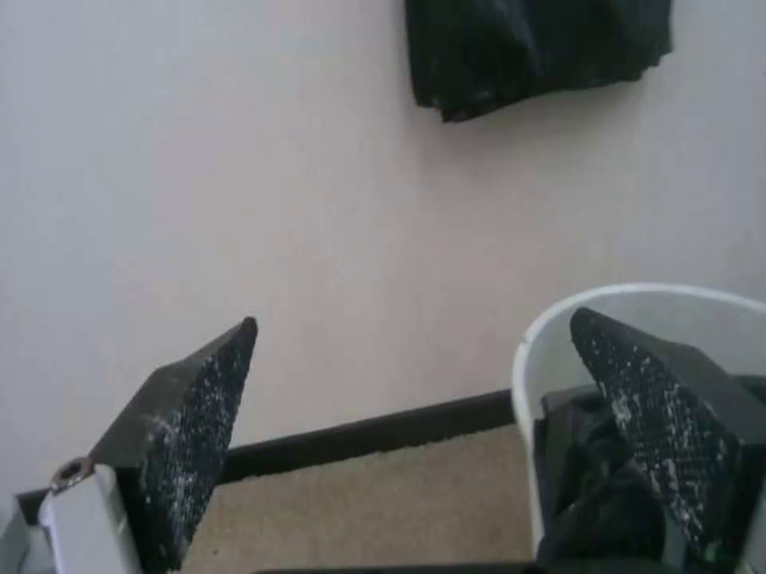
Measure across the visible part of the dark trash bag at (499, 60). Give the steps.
True size ≈ 28.5 cm
Opposite edges: (410, 60), (658, 60)
Size in pixels = 658 - 410 = 248 px
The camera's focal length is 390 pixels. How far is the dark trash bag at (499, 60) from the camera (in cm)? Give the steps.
Distance from the camera = focal length · true size / size in pixels = 390 · 28.5 / 248 = 44.8 cm
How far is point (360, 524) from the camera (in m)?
0.56
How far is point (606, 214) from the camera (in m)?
0.55
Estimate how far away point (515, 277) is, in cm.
58.2
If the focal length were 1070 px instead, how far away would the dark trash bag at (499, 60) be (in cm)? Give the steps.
Distance from the camera = focal length · true size / size in pixels = 1070 · 28.5 / 248 = 123.0 cm
